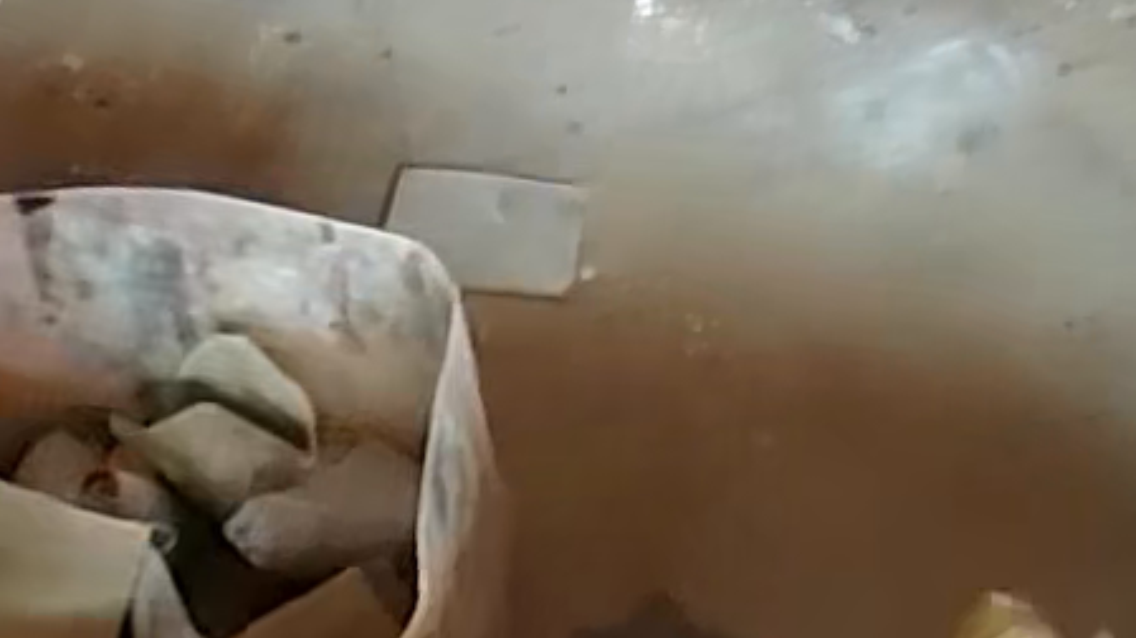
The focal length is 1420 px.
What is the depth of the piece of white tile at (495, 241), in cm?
74.7
